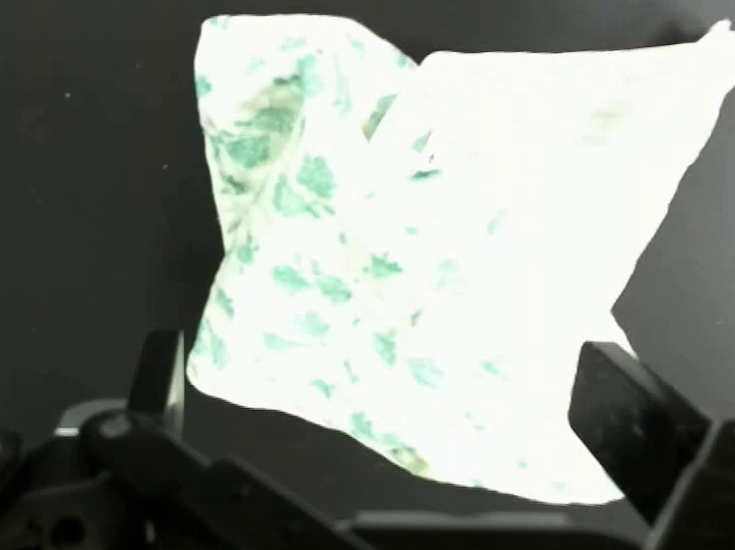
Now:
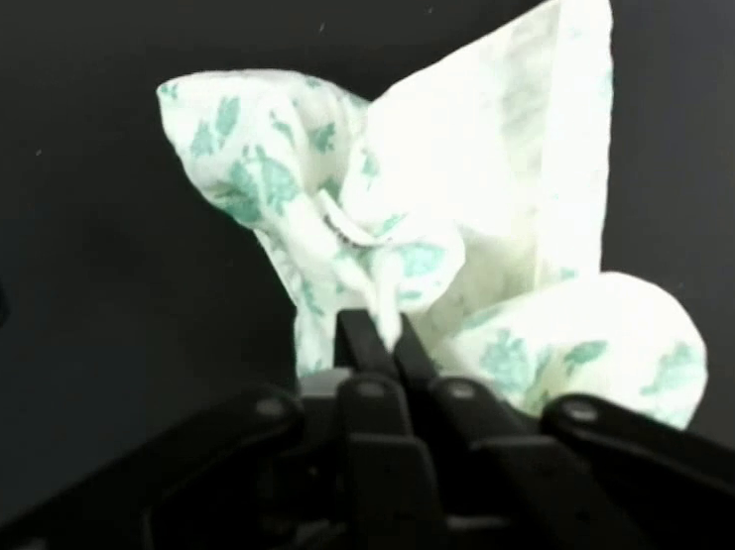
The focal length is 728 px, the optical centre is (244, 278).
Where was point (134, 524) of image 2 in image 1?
on the gripper
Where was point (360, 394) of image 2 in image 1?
on the gripper
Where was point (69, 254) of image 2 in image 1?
out of view
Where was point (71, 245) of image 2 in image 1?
out of view
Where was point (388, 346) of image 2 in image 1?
moved
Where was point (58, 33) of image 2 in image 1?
out of view
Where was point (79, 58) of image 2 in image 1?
out of view
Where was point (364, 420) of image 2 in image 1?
on the gripper
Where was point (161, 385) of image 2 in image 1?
out of view
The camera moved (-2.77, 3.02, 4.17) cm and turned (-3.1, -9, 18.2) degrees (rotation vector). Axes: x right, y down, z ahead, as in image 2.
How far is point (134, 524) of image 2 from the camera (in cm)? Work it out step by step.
Same point in image 1: it moves with the camera, so can't triangulate
Depth by eye ≈ 9.2 cm
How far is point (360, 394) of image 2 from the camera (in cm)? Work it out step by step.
Same point in image 1: it moves with the camera, so can't triangulate
Depth by eye ≈ 12.6 cm
